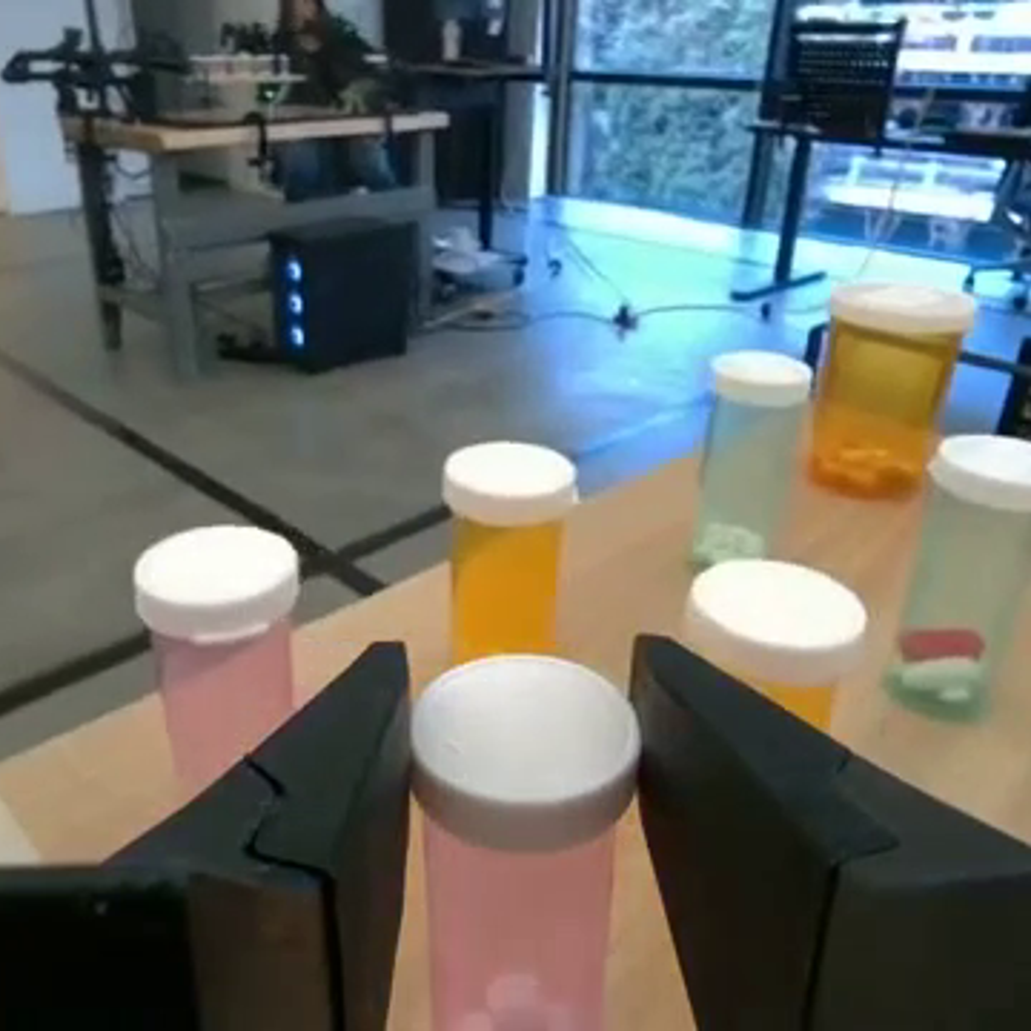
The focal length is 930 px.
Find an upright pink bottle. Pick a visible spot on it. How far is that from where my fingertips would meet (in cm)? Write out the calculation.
Where the fingertips would meet: pixel (513, 686), depth ~ 11.0 cm
Upright pink bottle: pixel (522, 831), depth ~ 9.7 cm
Forward = object depth - fingertip depth = 9.7 - 11.0 = -1.3 cm
Right of the fingertips ~ 0.0 cm
Down from the fingertips ~ 1.3 cm
Straight-line distance = sqrt(forward**2 + right**2 + down**2) = sqrt((-1.3)**2 + 0.0**2 + 1.3**2) = 1.8 cm
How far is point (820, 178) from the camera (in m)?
4.286
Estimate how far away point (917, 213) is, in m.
4.052
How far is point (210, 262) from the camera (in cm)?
324.9
